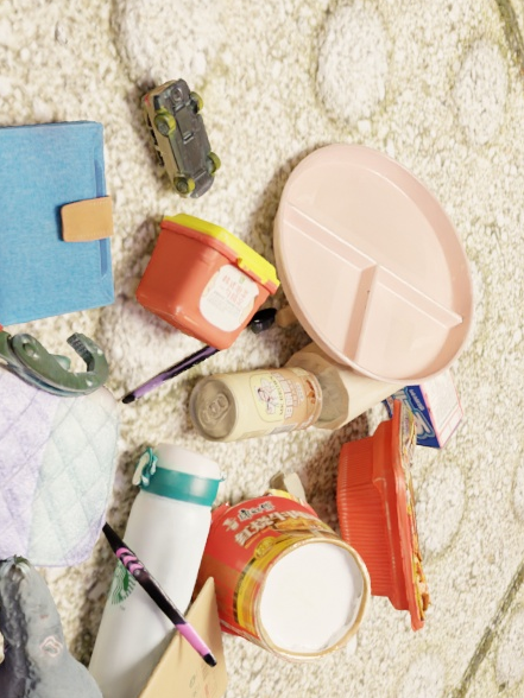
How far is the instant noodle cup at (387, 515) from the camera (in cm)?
106.0
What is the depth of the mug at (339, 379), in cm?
100.7
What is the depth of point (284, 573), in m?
0.878
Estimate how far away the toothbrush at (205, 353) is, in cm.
90.9
